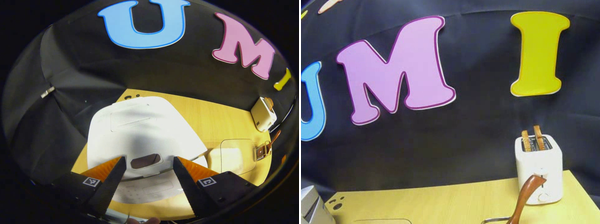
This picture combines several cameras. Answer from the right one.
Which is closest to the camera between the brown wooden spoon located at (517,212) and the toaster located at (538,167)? The brown wooden spoon is closest.
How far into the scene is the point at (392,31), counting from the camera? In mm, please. About 514 mm from the camera.
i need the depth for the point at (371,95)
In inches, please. Depth: 22.5 in.
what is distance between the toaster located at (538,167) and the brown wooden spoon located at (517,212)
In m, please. Looks like 0.176 m.
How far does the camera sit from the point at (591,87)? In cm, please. It's roughly 47.9 cm from the lens.
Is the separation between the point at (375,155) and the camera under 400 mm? no
